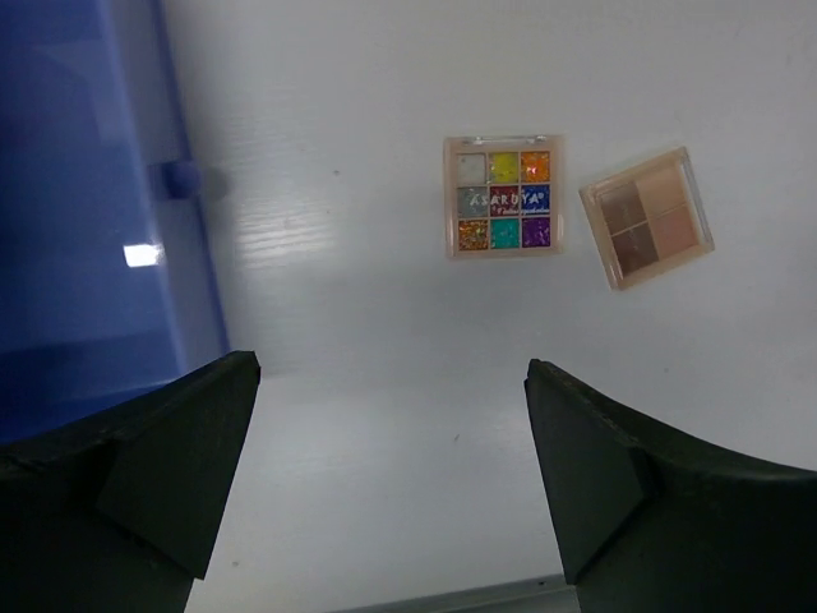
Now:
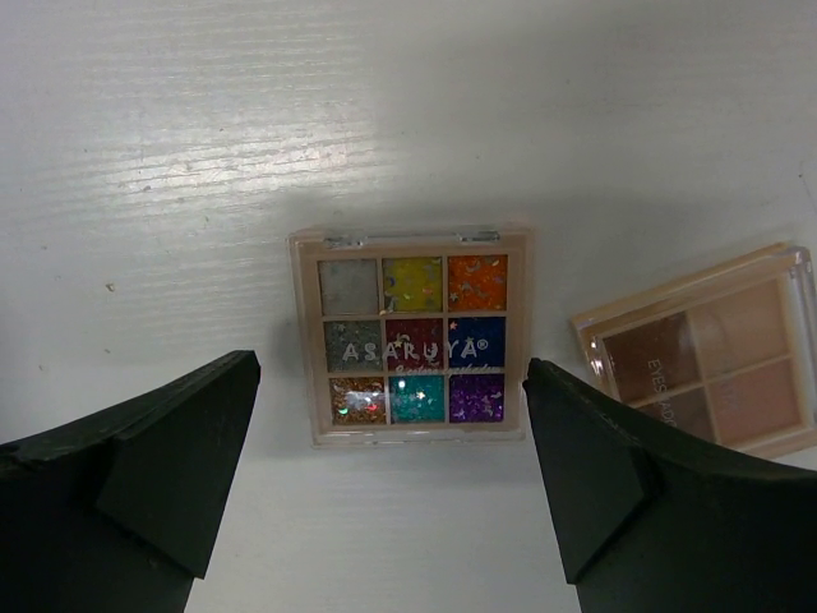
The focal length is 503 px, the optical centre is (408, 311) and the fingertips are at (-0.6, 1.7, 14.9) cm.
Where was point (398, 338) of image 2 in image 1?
[495, 197]
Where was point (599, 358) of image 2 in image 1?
[596, 207]
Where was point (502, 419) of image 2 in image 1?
[549, 245]
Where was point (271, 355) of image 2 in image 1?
[427, 208]
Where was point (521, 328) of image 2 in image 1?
[557, 191]
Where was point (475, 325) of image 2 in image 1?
[534, 189]
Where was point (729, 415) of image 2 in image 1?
[662, 239]
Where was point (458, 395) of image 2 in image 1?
[527, 230]
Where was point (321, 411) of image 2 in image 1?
[454, 241]
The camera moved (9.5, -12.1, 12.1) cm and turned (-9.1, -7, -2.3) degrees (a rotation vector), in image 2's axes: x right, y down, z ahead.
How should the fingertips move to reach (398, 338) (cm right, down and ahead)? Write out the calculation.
In image 1: (495, 197)
Lens distortion: small
Corrected for the turn = (495, 197) rotated by (9.1, 7, 2.3) degrees = (573, 109)
Parallax in y = 109 - 338 = -229 px
Pixels from centre = 109 - 311 = -202 px
Depth = (focal length * move down - pixels from centre * move ahead) / parallax = (503 * (-12.1) - (-202) * 12.1) / (-229) = (-6086.3 - (-2444.2)) / (-229) = -3642.1 / (-229) = 15.9 cm
Right of the camera = (x - centre x) * depth / focal length = (398 - 408) * 15.9 / 503 = -0.3 cm
Down from the camera = (y - centre y) * depth / focal length = (338 - 311) * 15.9 / 503 = 0.9 cm
From the fingertips = (right, down, depth) - fingertips = (-0.3, 0.9, 15.9) - (-0.6, 1.7, 14.9) = (0.3, -0.8, 1.0) cm
Would the fingertips close on that exact spot? maybe
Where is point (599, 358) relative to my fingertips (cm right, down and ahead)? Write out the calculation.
In image 1: (596, 207)
Lens distortion: small
Corrected for the turn = (596, 207) rotated by (9.1, 7, 2.3) degrees = (687, 121)
Parallax in y = 121 - 358 = -237 px
Pixels from centre = 121 - 311 = -190 px
Depth = (focal length * move down - pixels from centre * move ahead) / parallax = (503 * (-12.1) - (-190) * 12.1) / (-237) = (-6086.3 - (-2299)) / (-237) = -3787.3 / (-237) = 16.0 cm
Right of the camera = (x - centre x) * depth / focal length = (599 - 408) * 16.0 / 503 = 6.1 cm
Down from the camera = (y - centre y) * depth / focal length = (358 - 311) * 16.0 / 503 = 1.5 cm
From the fingertips = (right, down, depth) - fingertips = (6.1, 1.5, 16.0) - (-0.6, 1.7, 14.9) = (6.7, -0.2, 1.1) cm
Would the fingertips close on that exact spot? no
